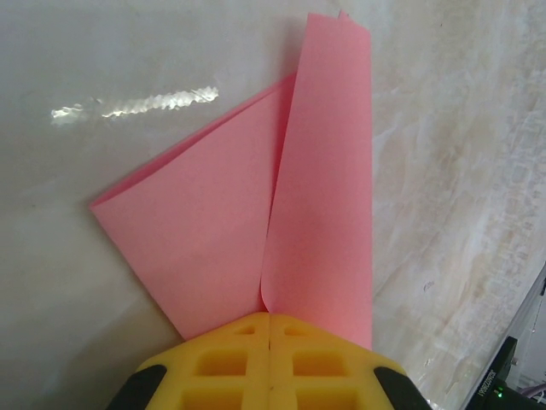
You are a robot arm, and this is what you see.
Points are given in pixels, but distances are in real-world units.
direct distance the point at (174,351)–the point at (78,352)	2 centimetres
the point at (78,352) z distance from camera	6 centimetres
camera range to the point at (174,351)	7 centimetres
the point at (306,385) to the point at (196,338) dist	3 centimetres
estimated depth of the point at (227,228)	7 centimetres
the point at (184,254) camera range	7 centimetres
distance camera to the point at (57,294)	6 centimetres
